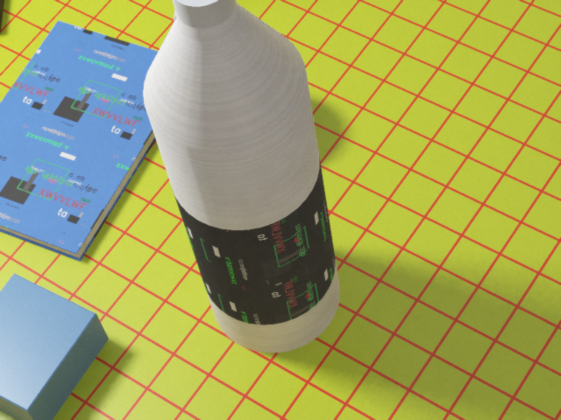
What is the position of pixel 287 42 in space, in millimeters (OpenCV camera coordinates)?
(4, -89, 694)

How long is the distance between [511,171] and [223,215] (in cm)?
27.8

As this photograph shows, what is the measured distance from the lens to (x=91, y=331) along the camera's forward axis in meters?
0.86

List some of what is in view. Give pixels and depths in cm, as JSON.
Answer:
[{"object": "bottle", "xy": [245, 172], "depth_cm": 68.9}]

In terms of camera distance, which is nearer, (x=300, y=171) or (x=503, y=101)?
(x=300, y=171)

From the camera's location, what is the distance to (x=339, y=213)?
3.013ft

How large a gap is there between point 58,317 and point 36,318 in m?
0.01

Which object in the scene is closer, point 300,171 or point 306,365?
point 300,171

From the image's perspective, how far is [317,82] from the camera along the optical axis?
984 millimetres

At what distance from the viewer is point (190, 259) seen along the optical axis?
0.91 meters

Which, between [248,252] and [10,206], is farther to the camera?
[10,206]

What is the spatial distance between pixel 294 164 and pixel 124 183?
0.27 metres

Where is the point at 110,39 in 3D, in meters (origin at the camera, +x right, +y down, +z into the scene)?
(-0.133, -0.133, 1.015)

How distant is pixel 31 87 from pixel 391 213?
29.7 centimetres

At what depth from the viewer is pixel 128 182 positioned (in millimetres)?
952

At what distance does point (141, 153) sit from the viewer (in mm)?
960

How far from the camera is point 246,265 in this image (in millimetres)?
769

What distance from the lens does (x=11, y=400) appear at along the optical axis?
0.83 meters
